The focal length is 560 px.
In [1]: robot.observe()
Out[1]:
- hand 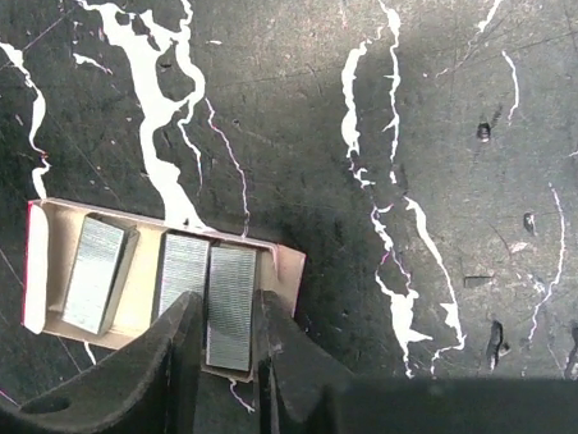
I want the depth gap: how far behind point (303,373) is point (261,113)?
2.3 in

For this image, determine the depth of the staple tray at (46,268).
6.0 in

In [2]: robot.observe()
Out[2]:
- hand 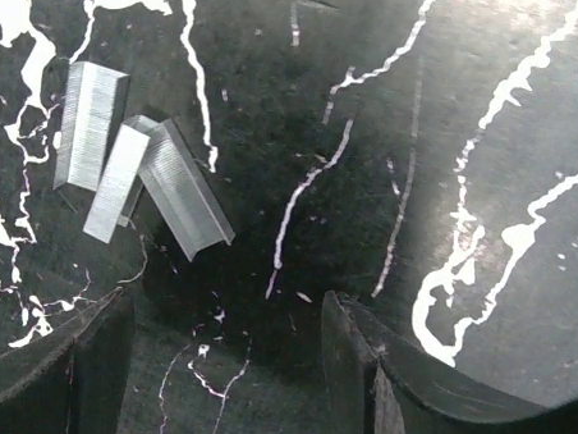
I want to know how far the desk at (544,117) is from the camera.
5.2 in

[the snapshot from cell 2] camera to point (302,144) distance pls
5.6 in

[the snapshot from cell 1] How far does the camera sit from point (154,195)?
6.1 in

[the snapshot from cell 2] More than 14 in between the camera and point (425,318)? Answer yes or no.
no

